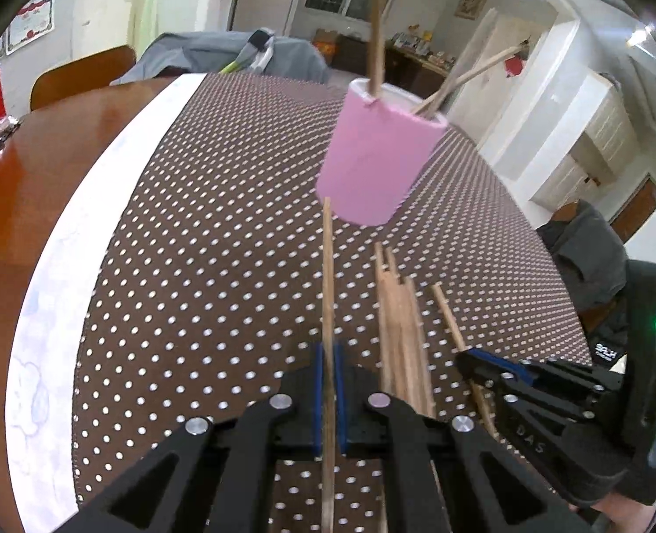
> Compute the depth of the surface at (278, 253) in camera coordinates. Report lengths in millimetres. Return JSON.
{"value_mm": 216}
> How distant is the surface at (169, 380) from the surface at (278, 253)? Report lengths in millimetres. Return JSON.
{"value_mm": 128}
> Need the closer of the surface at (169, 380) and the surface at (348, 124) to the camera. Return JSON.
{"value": "surface at (169, 380)"}
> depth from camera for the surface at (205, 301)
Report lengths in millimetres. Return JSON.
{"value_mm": 175}
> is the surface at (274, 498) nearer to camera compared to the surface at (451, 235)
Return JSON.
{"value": true}
